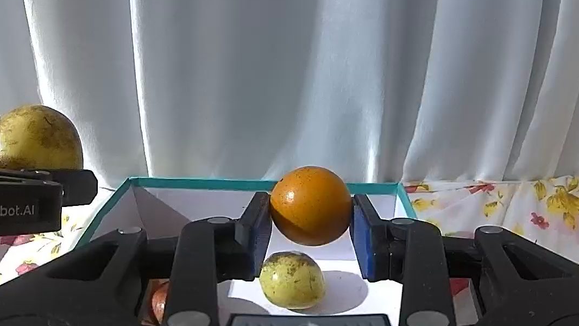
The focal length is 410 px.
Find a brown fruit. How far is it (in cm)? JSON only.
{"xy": [310, 201], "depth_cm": 12.5}
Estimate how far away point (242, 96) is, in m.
0.478
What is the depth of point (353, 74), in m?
0.462
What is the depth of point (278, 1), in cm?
43.1
